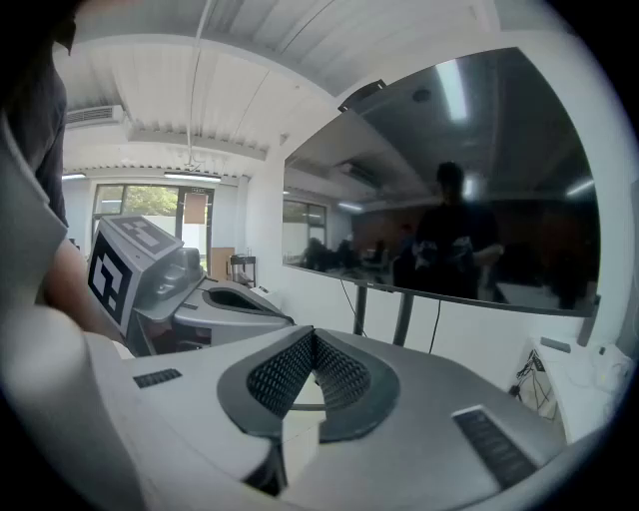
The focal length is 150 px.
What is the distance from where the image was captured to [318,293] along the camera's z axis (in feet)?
4.805

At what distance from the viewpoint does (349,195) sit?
0.498 meters

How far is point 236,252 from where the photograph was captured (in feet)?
11.140

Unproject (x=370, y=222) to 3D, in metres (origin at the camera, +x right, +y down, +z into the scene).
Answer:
(0.162, -0.095, 0.443)

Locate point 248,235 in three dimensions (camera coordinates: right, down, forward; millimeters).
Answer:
(-1581, -410, 3228)

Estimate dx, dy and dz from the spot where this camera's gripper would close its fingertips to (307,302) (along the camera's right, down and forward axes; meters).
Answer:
(-0.114, 0.493, 1.501)

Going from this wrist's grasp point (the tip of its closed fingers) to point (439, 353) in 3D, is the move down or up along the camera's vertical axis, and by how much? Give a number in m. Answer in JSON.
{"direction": "down", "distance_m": 0.528}

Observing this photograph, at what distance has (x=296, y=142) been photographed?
172.9 cm

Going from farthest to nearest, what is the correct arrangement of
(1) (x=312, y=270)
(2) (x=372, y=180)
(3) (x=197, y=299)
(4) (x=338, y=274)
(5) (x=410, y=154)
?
(1) (x=312, y=270) → (4) (x=338, y=274) → (2) (x=372, y=180) → (5) (x=410, y=154) → (3) (x=197, y=299)

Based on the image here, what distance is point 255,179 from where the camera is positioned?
2856 millimetres

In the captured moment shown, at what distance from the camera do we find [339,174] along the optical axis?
527 millimetres

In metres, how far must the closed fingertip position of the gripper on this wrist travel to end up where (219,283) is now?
0.118

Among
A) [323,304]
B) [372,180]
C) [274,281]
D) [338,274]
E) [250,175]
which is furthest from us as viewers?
[250,175]

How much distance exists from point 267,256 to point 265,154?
1874 millimetres

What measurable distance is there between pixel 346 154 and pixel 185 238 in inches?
157.42

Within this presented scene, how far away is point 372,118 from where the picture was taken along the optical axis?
0.396 meters

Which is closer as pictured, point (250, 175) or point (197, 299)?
point (197, 299)

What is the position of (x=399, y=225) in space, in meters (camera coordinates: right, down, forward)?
(0.220, -0.076, 0.374)

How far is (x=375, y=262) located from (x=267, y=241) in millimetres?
2224

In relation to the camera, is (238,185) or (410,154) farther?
(238,185)

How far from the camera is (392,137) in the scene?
35.7cm

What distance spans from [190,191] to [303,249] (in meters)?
3.866

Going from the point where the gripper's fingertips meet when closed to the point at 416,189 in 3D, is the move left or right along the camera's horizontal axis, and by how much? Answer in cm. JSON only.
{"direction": "right", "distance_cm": 26.0}

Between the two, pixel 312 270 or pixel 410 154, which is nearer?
pixel 410 154

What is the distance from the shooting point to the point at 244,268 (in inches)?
128.88

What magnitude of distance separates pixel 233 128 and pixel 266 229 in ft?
5.378

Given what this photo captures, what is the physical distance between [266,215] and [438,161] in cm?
247.6
